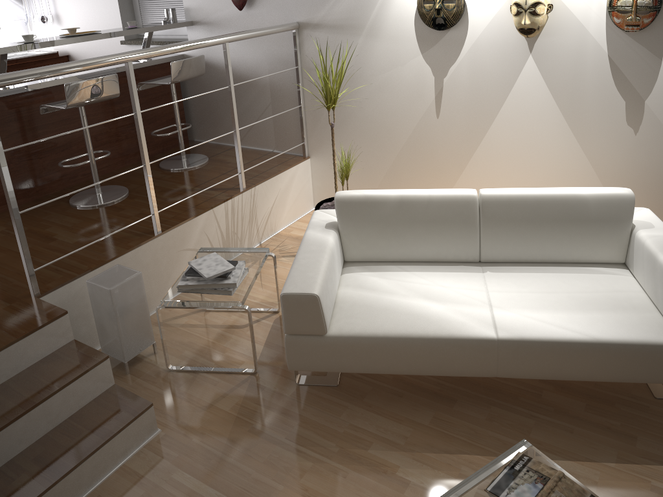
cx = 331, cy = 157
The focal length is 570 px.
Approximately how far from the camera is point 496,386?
257 cm

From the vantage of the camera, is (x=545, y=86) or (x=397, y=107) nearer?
(x=545, y=86)

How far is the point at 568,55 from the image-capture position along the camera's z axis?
10.7ft

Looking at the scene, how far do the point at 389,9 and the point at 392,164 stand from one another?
1097mm

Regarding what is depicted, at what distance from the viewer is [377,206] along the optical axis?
2.89 metres

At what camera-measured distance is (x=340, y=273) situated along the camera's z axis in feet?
9.20

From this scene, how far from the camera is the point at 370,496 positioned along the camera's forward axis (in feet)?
6.81

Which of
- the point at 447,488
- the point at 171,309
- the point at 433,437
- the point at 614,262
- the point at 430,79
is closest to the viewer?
the point at 447,488

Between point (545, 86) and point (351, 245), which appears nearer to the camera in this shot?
point (351, 245)

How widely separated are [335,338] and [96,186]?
7.54ft

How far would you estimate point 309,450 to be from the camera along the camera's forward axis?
7.51ft

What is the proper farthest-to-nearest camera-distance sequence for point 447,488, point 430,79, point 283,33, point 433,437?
point 283,33 > point 430,79 > point 433,437 > point 447,488

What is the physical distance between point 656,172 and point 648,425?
145 centimetres

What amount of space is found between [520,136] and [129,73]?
2.34 meters

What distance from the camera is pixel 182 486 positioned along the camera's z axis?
2.17 meters

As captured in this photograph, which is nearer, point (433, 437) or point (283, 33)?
point (433, 437)

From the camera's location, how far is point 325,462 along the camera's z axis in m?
2.23

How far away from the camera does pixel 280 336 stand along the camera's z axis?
119 inches

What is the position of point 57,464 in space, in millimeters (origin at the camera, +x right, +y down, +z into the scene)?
(-1022, 1146, 2114)

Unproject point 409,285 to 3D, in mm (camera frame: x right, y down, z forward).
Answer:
(369, 602, 2680)

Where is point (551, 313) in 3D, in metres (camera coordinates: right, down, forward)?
(0.93, 0.66, 2.40)

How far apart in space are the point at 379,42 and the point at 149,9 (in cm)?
246

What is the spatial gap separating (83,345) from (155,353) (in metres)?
0.48
